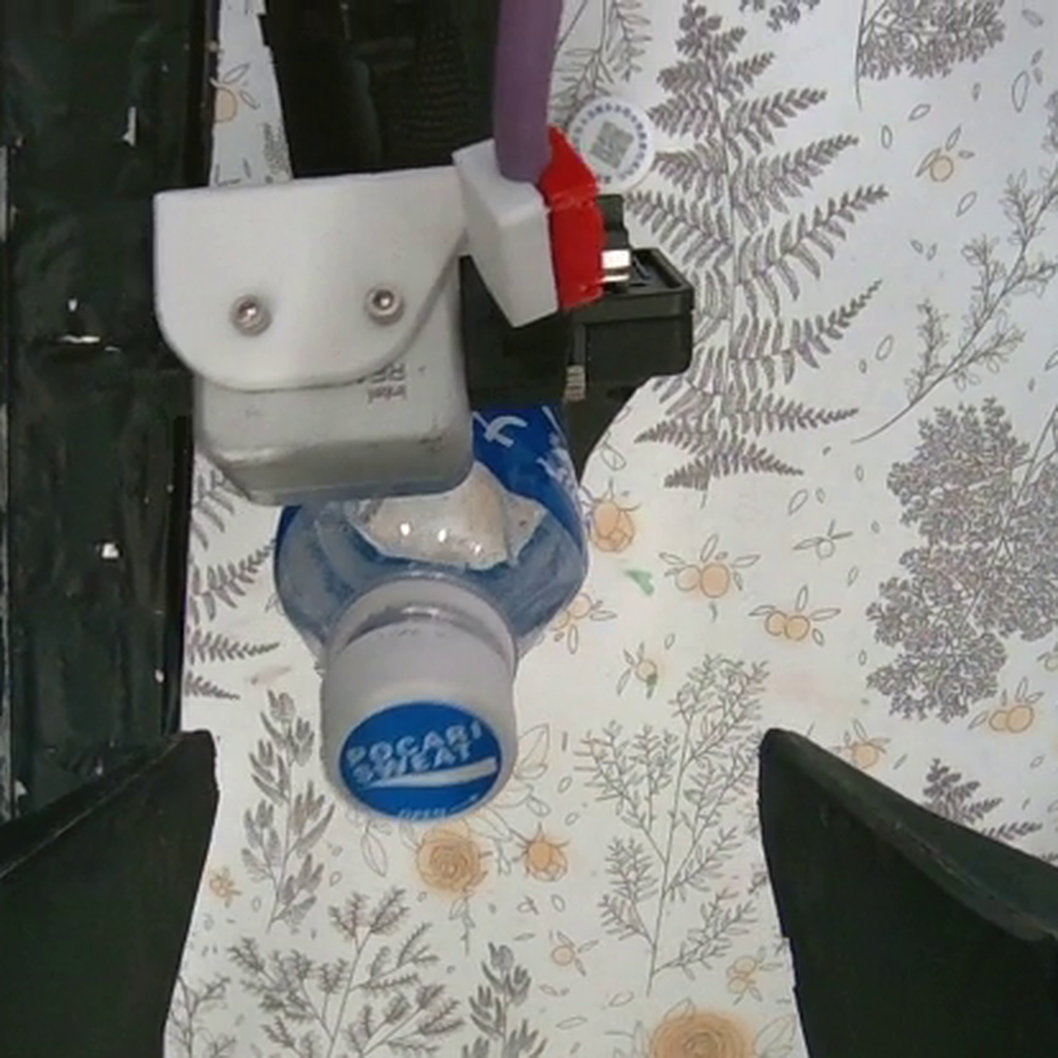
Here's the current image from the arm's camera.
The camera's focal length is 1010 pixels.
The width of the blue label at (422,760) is 1in.
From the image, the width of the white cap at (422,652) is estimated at 1in.
